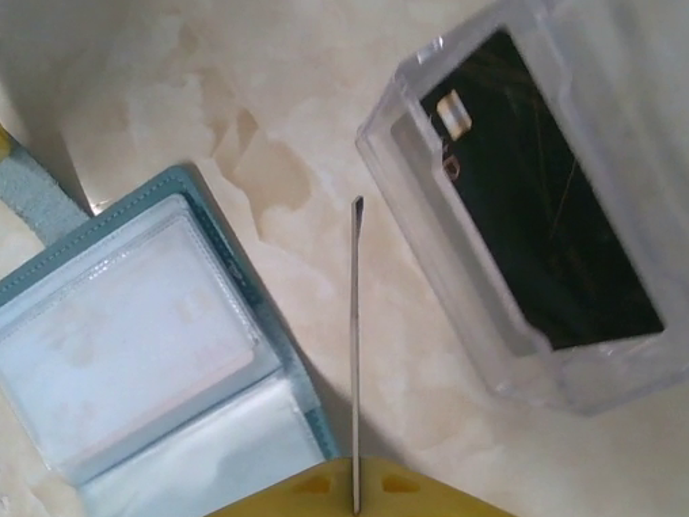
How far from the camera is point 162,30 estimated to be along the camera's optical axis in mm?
194

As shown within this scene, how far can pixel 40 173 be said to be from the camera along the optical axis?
19.1 cm

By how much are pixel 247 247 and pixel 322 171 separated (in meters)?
0.038

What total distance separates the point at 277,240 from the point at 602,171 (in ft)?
0.368

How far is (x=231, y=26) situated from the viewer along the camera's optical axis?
19.0 centimetres

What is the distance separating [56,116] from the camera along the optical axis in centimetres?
20.0

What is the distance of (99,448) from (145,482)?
21mm

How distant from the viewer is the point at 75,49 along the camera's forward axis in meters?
0.198

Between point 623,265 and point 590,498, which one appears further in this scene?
point 590,498

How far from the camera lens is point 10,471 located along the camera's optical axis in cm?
20.9

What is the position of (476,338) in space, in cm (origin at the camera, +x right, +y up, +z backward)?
(4.6, -2.8, -18.2)

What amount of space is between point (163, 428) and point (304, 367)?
5.5cm

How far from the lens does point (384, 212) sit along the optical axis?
0.185 m

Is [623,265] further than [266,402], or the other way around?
[266,402]

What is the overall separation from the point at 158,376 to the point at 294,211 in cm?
7.5

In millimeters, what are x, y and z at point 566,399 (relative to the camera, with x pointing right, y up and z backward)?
(76, -48, -179)

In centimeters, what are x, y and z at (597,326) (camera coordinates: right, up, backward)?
(6.8, -1.8, -14.1)

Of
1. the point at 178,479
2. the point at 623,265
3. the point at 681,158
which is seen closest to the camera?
the point at 623,265

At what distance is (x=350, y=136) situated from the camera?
18.6 centimetres

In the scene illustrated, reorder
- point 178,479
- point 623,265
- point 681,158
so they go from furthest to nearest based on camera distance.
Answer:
point 178,479, point 681,158, point 623,265

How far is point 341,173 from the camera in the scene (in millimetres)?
187

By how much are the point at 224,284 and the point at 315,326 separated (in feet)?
0.115

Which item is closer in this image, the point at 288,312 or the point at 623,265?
the point at 623,265
